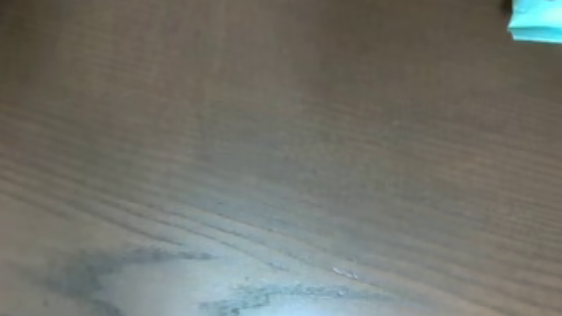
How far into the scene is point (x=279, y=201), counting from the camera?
About 0.307 metres

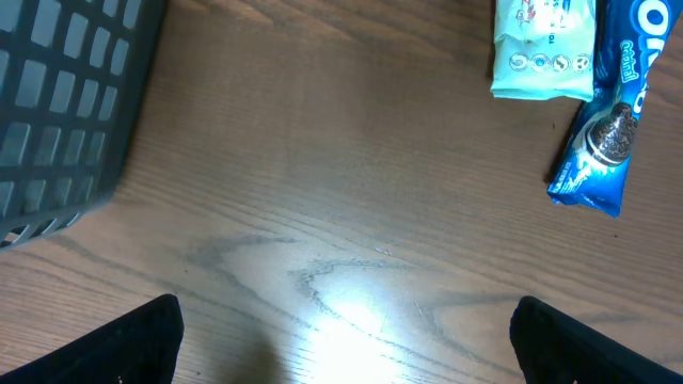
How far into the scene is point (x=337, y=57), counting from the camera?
About 0.302 metres

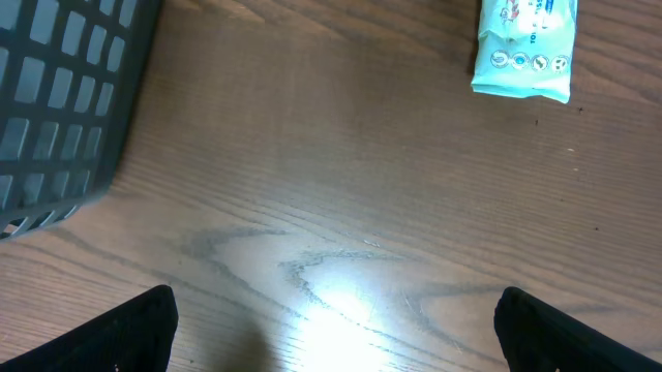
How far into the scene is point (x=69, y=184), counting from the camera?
About 0.253 metres

